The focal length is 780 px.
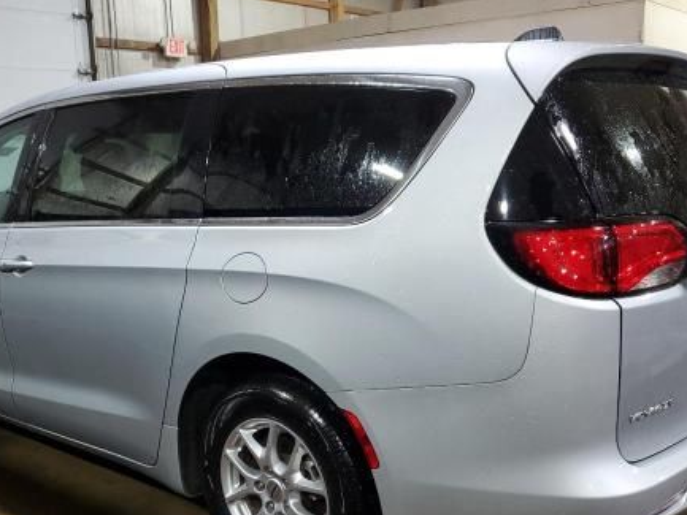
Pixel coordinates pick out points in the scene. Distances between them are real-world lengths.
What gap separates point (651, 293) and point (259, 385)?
3.48 ft

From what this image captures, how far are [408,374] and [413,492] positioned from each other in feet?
1.02

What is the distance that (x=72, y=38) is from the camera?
8.22m

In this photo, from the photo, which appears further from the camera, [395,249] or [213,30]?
[213,30]

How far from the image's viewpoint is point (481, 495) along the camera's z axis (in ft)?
6.21

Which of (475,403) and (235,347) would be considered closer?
(475,403)

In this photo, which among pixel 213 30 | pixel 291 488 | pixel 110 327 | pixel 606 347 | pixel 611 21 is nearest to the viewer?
pixel 606 347

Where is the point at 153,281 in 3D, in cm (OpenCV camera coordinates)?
(-60, 8, 243)

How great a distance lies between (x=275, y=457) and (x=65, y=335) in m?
0.99

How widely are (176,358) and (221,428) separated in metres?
0.26

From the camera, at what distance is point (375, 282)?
6.42ft

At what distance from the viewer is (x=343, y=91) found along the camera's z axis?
223cm

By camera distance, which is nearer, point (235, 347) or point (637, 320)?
point (637, 320)

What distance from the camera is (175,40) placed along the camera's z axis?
10903 millimetres

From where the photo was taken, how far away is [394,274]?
1.93 m

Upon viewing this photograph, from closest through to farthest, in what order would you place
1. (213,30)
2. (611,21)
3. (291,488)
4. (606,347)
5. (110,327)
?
(606,347), (291,488), (110,327), (611,21), (213,30)

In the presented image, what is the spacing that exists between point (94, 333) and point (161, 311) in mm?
377

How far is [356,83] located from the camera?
7.25ft

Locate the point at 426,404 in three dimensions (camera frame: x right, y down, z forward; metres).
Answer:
(0.20, 0.36, 1.91)

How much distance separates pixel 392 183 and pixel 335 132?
10.9 inches

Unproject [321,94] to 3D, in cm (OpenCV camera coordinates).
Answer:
(-7, -47, 227)

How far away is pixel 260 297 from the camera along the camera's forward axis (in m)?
2.16

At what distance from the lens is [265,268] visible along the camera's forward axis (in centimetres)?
216
